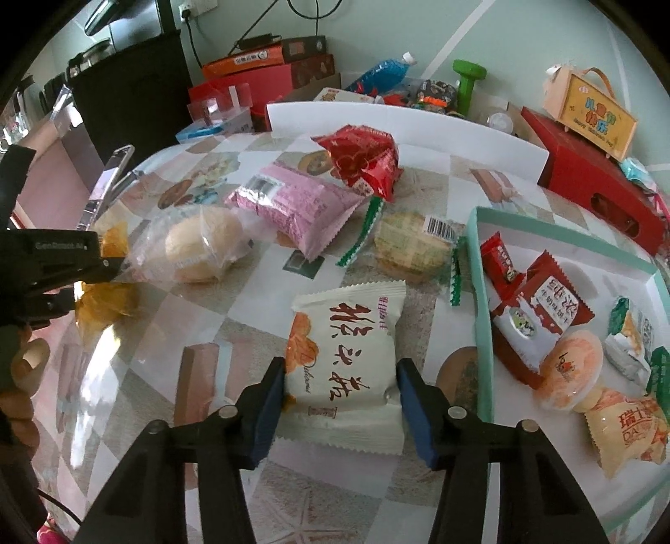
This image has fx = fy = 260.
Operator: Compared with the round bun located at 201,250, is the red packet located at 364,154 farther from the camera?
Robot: Yep
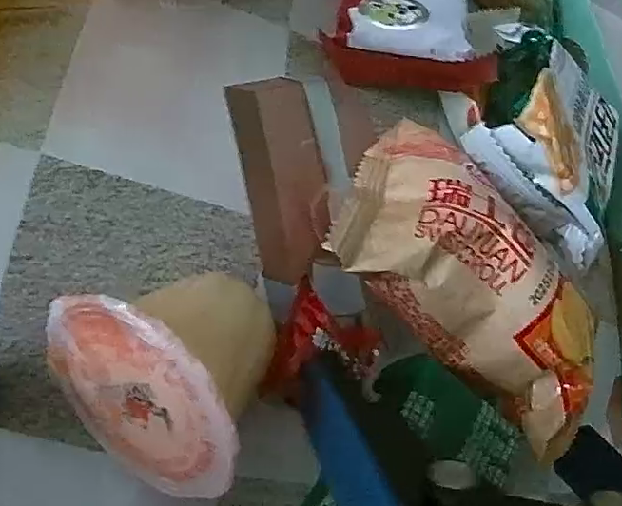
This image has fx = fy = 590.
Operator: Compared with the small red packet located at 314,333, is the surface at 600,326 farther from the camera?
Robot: Yep
